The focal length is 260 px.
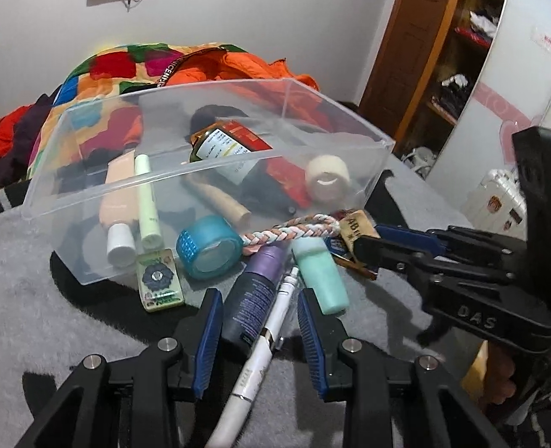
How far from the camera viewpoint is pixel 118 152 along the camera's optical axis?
0.756ft

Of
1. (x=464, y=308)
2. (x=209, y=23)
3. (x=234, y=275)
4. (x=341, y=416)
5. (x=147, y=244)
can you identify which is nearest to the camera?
(x=464, y=308)

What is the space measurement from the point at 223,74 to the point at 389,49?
211.3 centimetres

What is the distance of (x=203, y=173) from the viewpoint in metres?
0.127

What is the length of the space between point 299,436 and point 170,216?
14.0 centimetres

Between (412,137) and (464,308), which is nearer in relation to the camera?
(464,308)

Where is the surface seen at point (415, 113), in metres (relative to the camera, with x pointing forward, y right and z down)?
(1.211, 0.797, -0.626)

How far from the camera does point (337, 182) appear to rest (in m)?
0.194

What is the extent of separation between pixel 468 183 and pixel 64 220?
1428 millimetres

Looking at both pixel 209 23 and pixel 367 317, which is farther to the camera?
pixel 209 23

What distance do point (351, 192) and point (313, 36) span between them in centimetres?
206.0

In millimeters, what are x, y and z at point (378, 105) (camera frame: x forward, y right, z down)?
(2093, 973, -1105)

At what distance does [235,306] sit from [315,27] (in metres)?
2.176

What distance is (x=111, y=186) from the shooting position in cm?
10.4

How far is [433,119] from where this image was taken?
1.314m

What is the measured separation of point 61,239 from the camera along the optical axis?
0.343ft

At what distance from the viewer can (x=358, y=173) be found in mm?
199

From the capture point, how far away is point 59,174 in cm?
13.6

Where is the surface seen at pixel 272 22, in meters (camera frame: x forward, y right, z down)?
(1.427, 0.004, -1.439)

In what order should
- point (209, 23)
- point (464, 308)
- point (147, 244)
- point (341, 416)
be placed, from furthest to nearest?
point (209, 23), point (147, 244), point (341, 416), point (464, 308)

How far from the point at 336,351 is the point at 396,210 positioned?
0.212 meters

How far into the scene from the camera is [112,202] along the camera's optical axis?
0.109 meters

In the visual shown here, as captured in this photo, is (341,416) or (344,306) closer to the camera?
(341,416)
